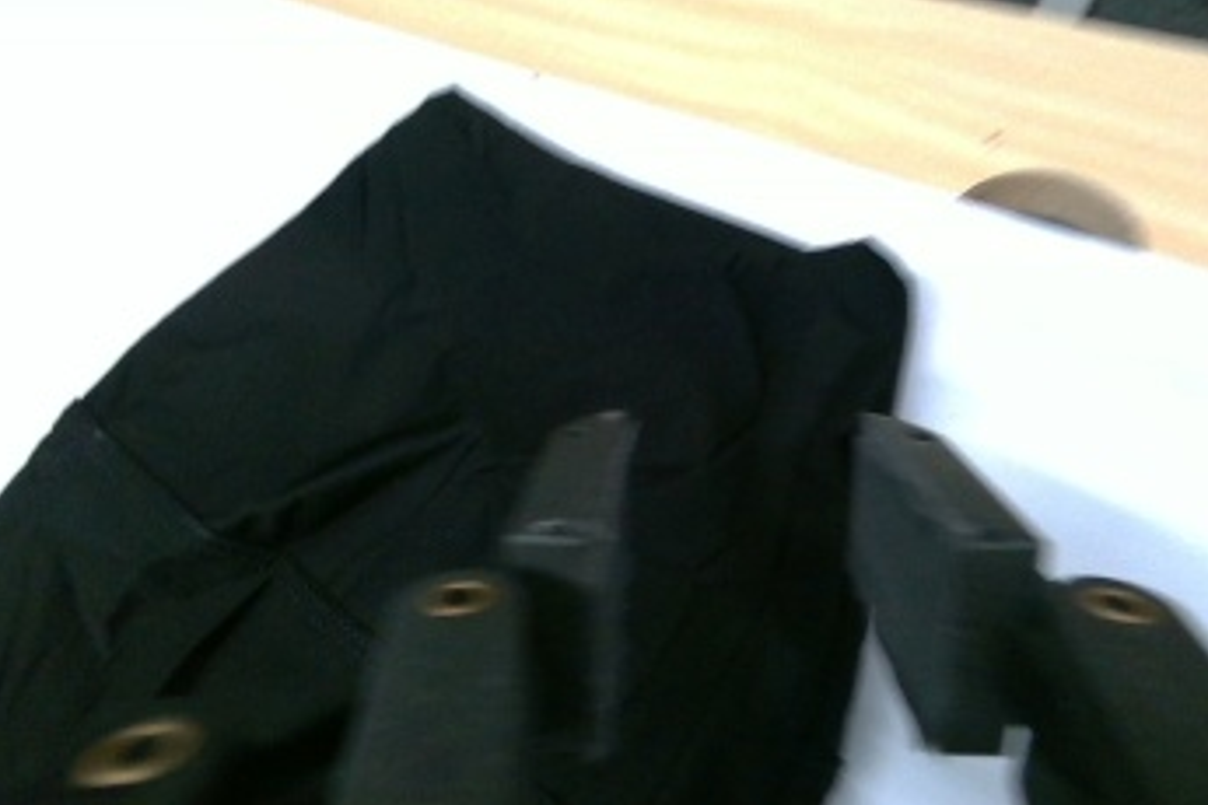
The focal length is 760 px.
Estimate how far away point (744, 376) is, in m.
0.150
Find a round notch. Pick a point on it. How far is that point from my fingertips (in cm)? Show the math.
Where the fingertips would meet: at (724, 460), depth ≈ 11.2 cm
Round notch: at (1055, 201), depth ≈ 20.5 cm
Forward = object depth − fingertip depth = 20.5 − 11.2 = 9.3 cm
Right of the fingertips ≈ 9.7 cm
Down from the fingertips ≈ -6.5 cm
Straight-line distance = √(forward² + right² + down²) = √(9.3² + 9.7² + (-6.5)²) = 14.9 cm
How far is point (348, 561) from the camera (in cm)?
15.2
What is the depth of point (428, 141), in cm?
19.8
